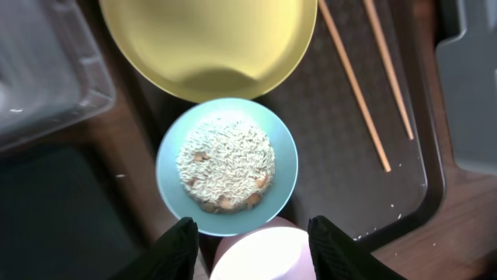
Operator: If the gripper moves 30 centimeters in the direction it points, is it still short of the light blue bowl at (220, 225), or not?
Robot: no
Operator: Estimate how far the light blue bowl sits to the left or right of the gripper tips. Give it in cm.
Robot: 2.7 to the left
